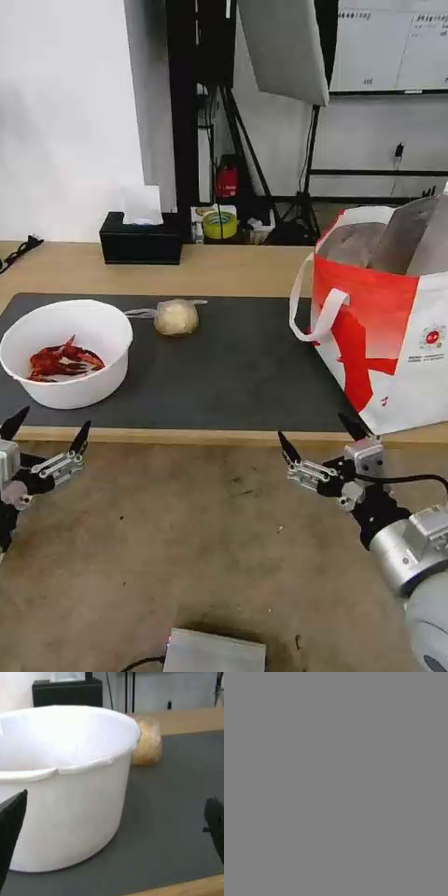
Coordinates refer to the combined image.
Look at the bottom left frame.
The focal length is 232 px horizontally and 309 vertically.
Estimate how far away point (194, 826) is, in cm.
29.4
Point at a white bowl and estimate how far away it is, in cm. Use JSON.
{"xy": [40, 776], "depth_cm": 18.1}
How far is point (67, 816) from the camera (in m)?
0.209
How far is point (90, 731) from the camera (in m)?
0.351
